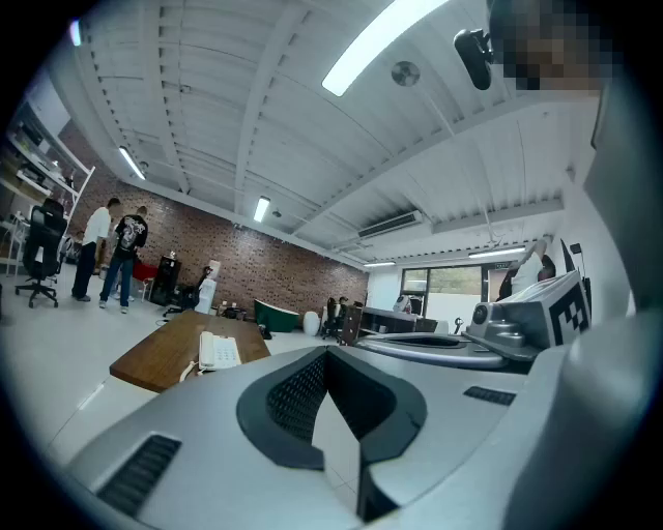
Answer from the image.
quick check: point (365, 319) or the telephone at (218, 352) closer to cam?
The telephone at (218, 352).
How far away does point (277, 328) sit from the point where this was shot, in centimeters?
349 centimetres.
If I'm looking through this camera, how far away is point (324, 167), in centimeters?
205 centimetres.
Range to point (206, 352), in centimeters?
42 centimetres.
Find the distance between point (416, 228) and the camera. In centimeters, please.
252 centimetres.
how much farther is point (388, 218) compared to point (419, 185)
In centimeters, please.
105 centimetres.
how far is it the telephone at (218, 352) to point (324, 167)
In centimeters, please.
238 centimetres.
